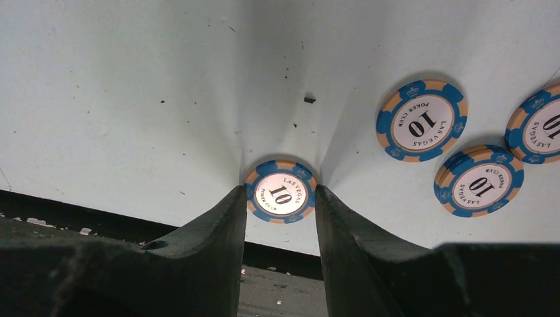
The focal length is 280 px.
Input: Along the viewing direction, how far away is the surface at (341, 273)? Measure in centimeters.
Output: 7.8 cm
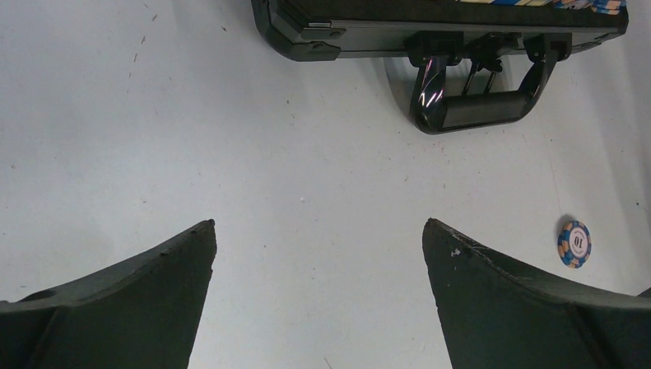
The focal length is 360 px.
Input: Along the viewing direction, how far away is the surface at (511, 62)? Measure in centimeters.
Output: 32.1 cm
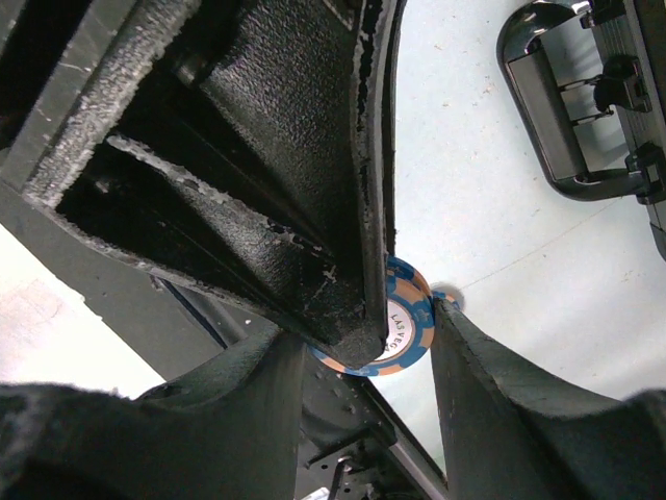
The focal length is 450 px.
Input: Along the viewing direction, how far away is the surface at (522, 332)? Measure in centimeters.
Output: 37.2 cm
